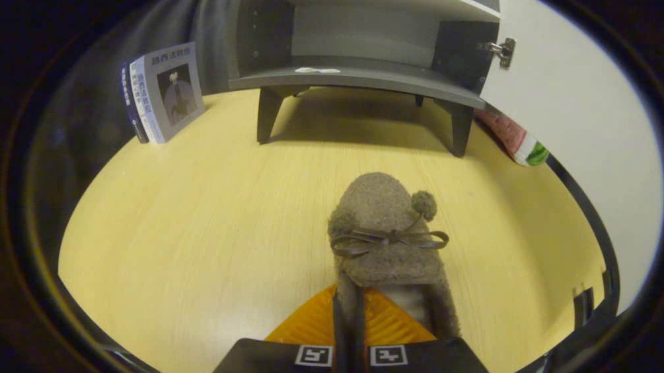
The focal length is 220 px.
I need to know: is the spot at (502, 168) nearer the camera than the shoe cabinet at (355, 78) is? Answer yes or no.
no
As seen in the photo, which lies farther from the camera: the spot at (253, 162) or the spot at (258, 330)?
the spot at (253, 162)
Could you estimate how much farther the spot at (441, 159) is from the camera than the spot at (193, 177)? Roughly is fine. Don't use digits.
forty-six millimetres
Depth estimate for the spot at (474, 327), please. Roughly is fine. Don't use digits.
one hundred twenty-six millimetres
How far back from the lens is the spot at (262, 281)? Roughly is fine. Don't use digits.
one hundred seventy millimetres
